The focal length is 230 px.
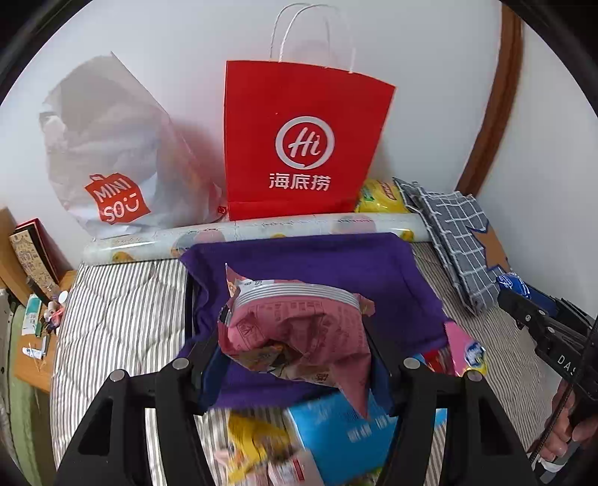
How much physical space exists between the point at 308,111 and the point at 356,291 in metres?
0.260

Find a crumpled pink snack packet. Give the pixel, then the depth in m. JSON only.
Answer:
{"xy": [299, 325], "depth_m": 0.083}

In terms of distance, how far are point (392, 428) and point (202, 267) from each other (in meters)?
0.287

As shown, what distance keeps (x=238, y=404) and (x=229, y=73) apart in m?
0.362

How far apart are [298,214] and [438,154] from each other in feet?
1.483

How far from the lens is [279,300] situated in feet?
0.293

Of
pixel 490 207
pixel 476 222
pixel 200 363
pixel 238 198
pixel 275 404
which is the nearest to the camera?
pixel 200 363

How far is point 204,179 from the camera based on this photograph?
342mm

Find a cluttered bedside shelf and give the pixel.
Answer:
(34,299)

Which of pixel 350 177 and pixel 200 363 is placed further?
pixel 350 177

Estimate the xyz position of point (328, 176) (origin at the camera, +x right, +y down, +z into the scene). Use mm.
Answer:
(52, -131, 343)

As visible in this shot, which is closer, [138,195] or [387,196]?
[138,195]

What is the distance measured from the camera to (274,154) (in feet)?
0.996

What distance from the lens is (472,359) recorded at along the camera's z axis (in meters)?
0.205

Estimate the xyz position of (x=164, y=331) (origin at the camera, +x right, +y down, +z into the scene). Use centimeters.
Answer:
(-16.6, 9.0, 24.6)

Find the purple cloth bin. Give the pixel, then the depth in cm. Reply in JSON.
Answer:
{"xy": [329, 261], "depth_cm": 35.2}

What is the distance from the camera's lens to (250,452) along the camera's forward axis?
127 mm

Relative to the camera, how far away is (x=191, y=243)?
0.980 ft

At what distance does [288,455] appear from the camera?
0.144 meters

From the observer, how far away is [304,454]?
0.136m
